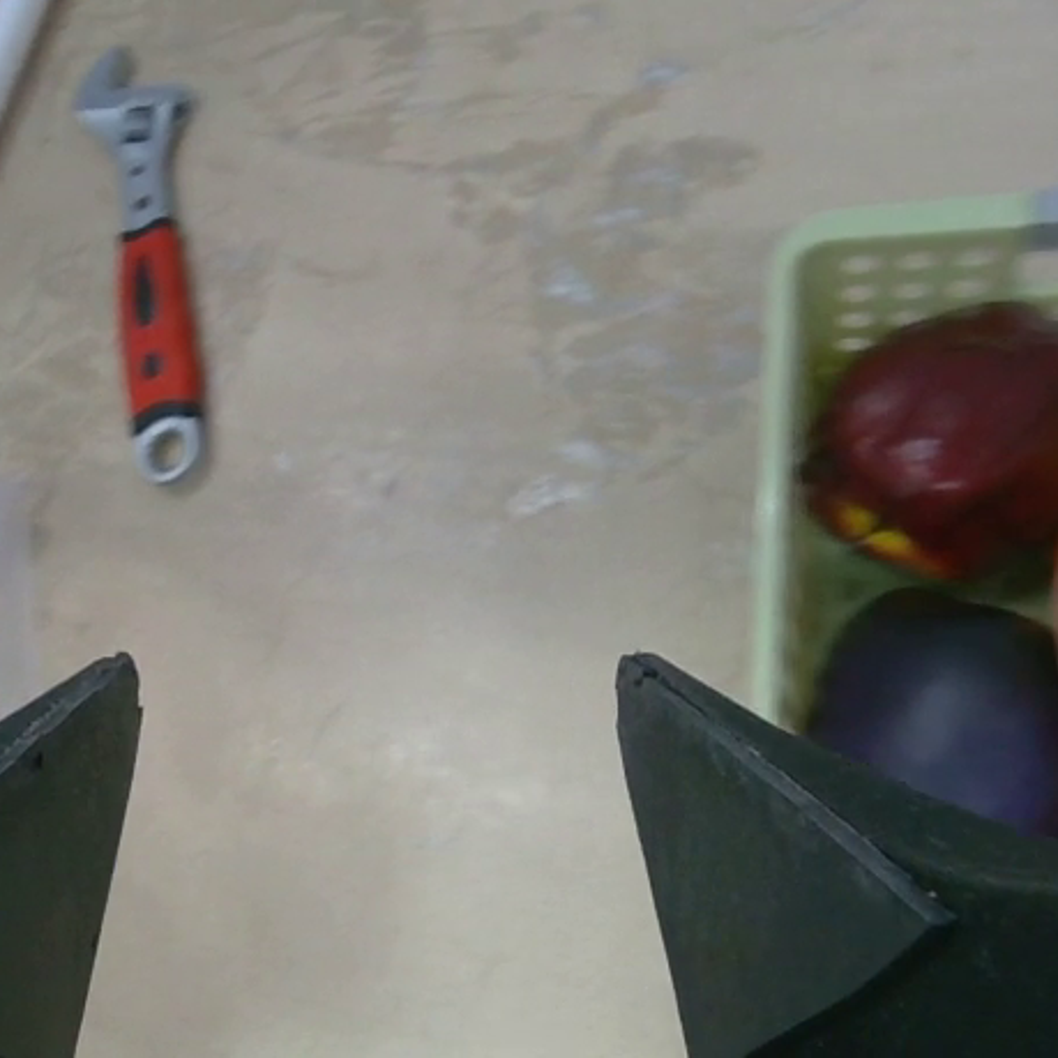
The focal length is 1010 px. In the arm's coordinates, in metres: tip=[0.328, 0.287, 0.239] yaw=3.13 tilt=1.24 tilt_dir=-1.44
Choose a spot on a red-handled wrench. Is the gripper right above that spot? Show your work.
Red-handled wrench: at (137, 114)
Spot straight below the gripper: (636, 829)
Offset right in the image ≈ -0.208 m
Offset up in the image ≈ 0.353 m
Image right, in the arm's axes = (cos(yaw), sin(yaw)) = (cos(3.13), sin(3.13)) = (-1.000, 0.012)
Image up, in the arm's axes = (-sin(yaw), cos(yaw)) = (-0.012, -1.000)
Move = offset right · image right + offset up · image up = -0.208 · (-1.000, 0.012) + 0.353 · (-0.012, -1.000) = (0.204, -0.355) m
New position = tip + move = (0.328, 0.287) + (0.204, -0.355) = (0.532, -0.068) m
Distance to move = √(0.204² + (-0.355)²) = 0.409 m
Lined up (within 0.02 m)? 0.409 ≥ 0.02, so no
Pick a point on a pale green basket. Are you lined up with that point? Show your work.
Pale green basket: at (877, 263)
Spot straight below the gripper: (636, 829)
Offset right in the image ≈ 0.098 m
Offset up in the image ≈ 0.146 m
Image right, in the arm's axes = (cos(yaw), sin(yaw)) = (cos(3.13), sin(3.13)) = (-1.000, 0.012)
Image up, in the arm's axes = (-sin(yaw), cos(yaw)) = (-0.012, -1.000)
Move = offset right · image right + offset up · image up = 0.098 · (-1.000, 0.012) + 0.146 · (-0.012, -1.000) = (-0.100, -0.145) m
New position = tip + move = (0.328, 0.287) + (-0.100, -0.145) = (0.228, 0.142) m
Distance to move = √((-0.100)² + (-0.145)²) = 0.176 m
Lined up (within 0.02 m)? 0.176 ≥ 0.02, so no
